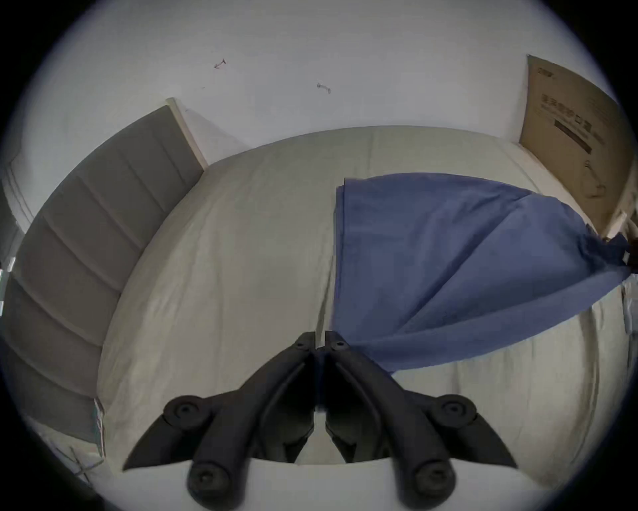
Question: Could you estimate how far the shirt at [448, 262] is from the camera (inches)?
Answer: 8

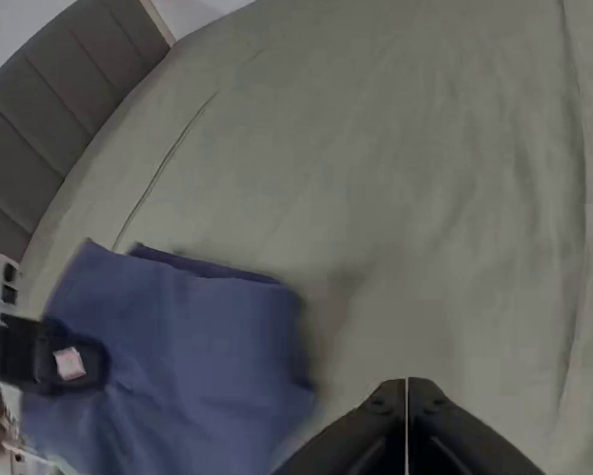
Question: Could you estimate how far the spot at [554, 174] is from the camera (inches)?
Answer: 7

